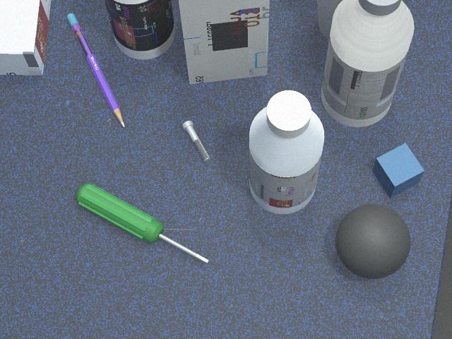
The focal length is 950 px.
Work out how far the point at (207, 251) is from the camera's viewpoint. Answer: Somewhere near 74.9 centimeters.
the depth at the screwdriver at (126, 216)? Answer: Maybe 74.1 centimeters.
Could you estimate how far the bottle at (284, 153) is from the camera? Answer: Around 66.0 centimeters.
What is the depth value of the pencil at (94, 66)? Answer: 80.5 centimeters or so.
How far is the cube at (397, 170) located from the screwdriver at (126, 216)? Answer: Best guess: 21.5 centimeters.
